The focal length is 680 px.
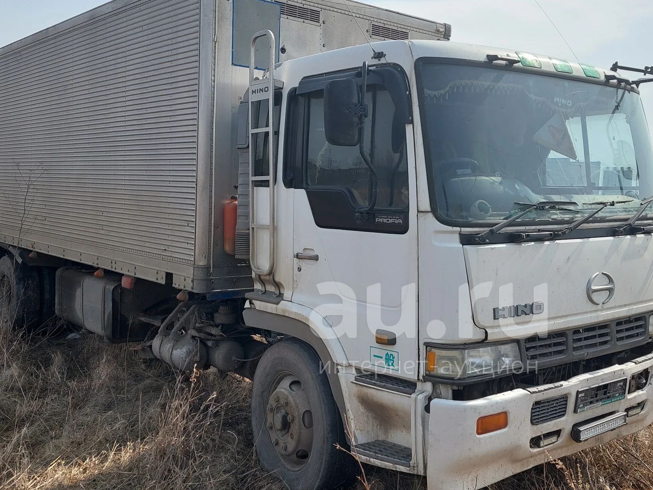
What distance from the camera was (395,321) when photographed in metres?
3.41

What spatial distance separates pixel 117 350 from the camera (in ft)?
23.4

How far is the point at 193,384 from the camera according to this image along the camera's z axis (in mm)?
4983

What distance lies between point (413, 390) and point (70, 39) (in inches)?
195

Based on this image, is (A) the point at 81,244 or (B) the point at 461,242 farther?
(A) the point at 81,244

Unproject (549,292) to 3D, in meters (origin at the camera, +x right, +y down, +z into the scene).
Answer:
(1.12, 0.24, 3.39)

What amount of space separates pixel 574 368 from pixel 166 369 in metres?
4.24

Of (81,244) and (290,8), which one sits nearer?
(290,8)

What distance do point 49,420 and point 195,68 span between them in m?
3.01

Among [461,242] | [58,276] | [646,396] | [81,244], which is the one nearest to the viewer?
[461,242]

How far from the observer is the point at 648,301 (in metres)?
3.92

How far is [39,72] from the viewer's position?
711 cm

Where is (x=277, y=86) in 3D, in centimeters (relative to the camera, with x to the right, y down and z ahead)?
(-30, -97, 419)

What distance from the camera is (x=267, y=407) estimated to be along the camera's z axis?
4343 millimetres

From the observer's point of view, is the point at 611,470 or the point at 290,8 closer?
the point at 611,470

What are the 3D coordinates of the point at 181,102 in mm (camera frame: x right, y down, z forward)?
(-998, -981, 4751)

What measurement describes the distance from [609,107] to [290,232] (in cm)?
206

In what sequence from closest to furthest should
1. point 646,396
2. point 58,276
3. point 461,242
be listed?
point 461,242, point 646,396, point 58,276

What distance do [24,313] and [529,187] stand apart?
6.31 meters

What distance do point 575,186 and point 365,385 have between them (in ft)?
5.11

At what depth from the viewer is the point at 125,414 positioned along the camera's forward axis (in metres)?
5.52

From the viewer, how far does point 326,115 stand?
341 cm

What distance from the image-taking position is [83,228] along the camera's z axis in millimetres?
6286
